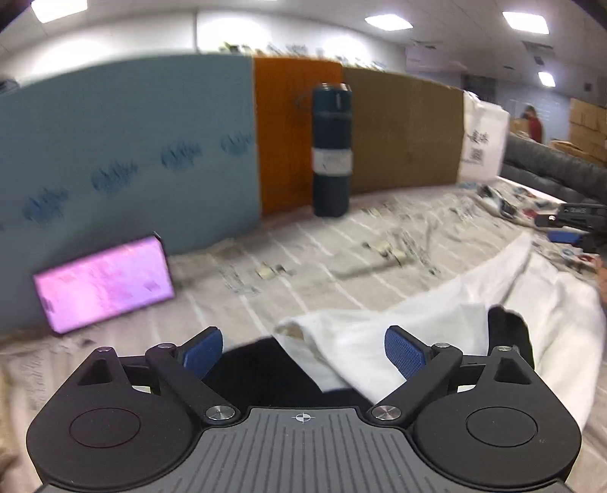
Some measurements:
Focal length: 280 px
<question>Is the dark blue bottle to the left or right of the phone in the image?</question>
<answer>right</answer>
<question>Is the dark blue bottle too wide to grasp if the fingers open to 0.03m?</question>
<answer>yes</answer>
<question>How does the phone compare with the dark blue bottle in distance from the camera? Answer closer or farther.</question>
<answer>closer</answer>
<question>is the orange board at pixel (288, 137) left or right of the phone in this picture?</question>
<answer>right</answer>
<question>Which horizontal direction does the dark blue bottle take toward the blue board at pixel (125, 152) in this image, right or left?</question>
<answer>left</answer>
<question>Compared to the phone, which way vertically is the blue board at pixel (125, 152) in the image, down or up?</question>
<answer>up</answer>
